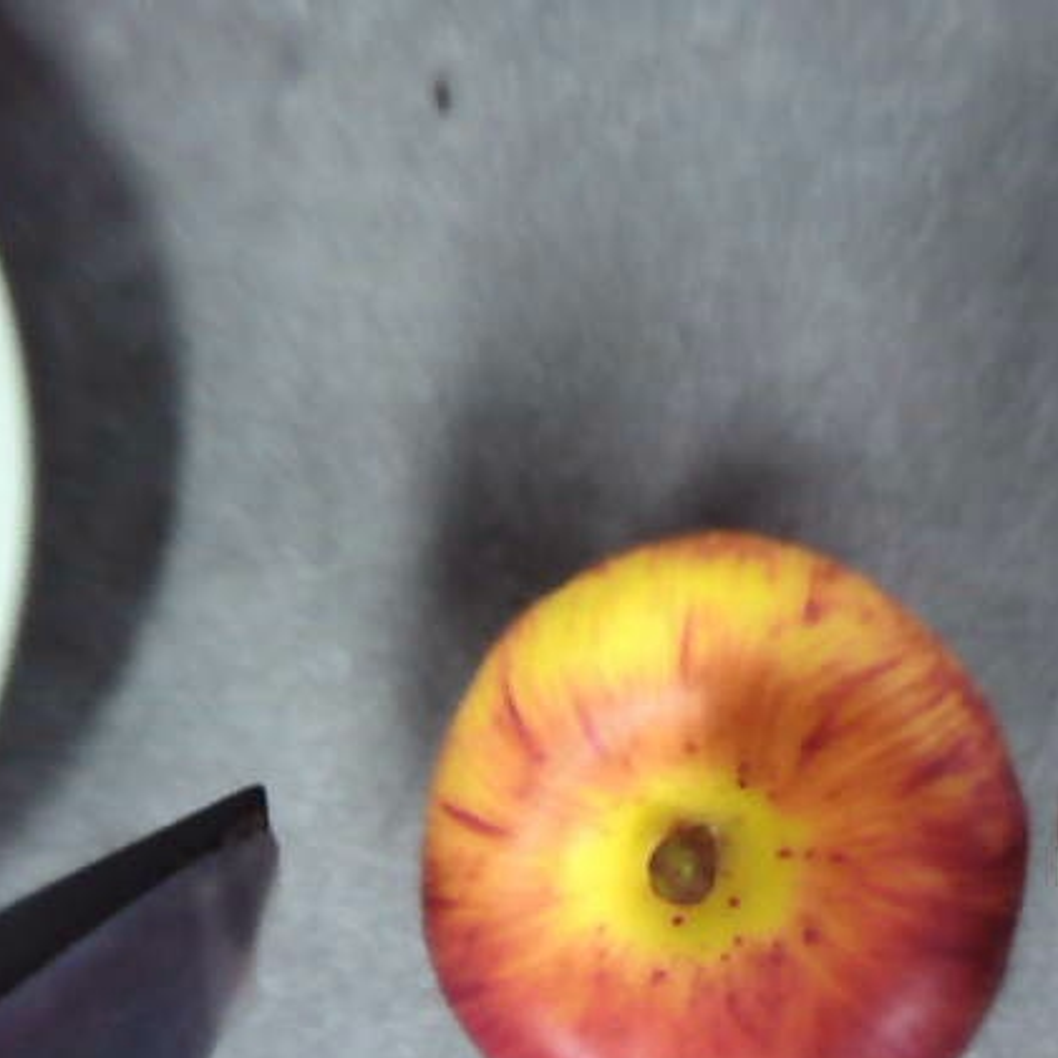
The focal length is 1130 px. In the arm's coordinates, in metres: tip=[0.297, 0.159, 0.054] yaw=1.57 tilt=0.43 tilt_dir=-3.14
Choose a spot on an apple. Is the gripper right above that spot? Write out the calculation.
Apple: at (726, 845)
Where the gripper would land: (679, 820)
Offset right in the image ≈ 0.004 m
Offset up in the image ≈ -0.001 m
Image right, in the arm's axes = (cos(yaw), sin(yaw)) = (cos(1.57), sin(1.57)) = (0.001, 1.000)
Image up, in the arm's axes = (-sin(yaw), cos(yaw)) = (-1.000, 0.001)
Move = offset right · image right + offset up · image up = 0.004 · (0.001, 1.000) + (-0.001) · (-1.000, 0.001) = (0.001, 0.004) m
New position = tip + move = (0.297, 0.159) + (0.001, 0.004) = (0.298, 0.163) m
Length of the move = √(0.001² + 0.004²) = 0.004 m
Lined up (within 0.02 m)? 0.004 < 0.02, so yes
